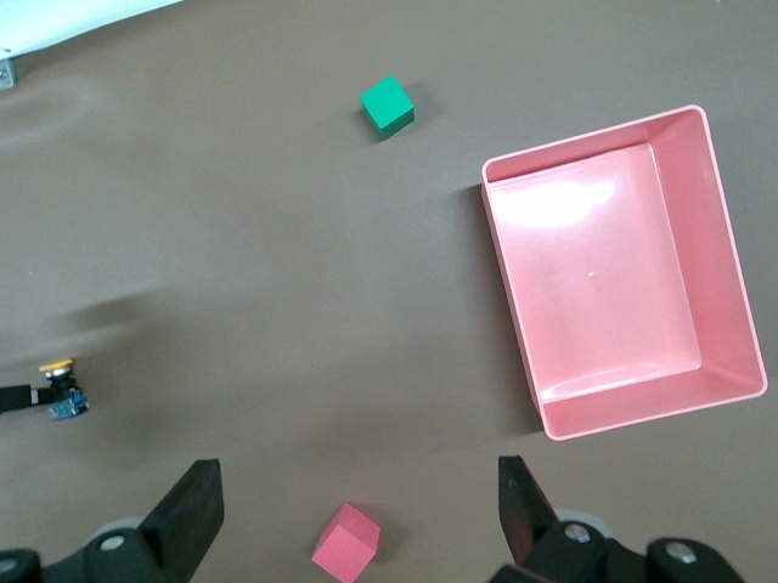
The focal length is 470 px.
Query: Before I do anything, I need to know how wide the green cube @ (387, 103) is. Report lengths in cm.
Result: 5.1
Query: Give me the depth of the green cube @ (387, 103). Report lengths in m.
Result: 0.570
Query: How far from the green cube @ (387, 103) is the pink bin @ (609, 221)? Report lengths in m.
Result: 0.319
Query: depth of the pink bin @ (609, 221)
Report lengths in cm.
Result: 60.3
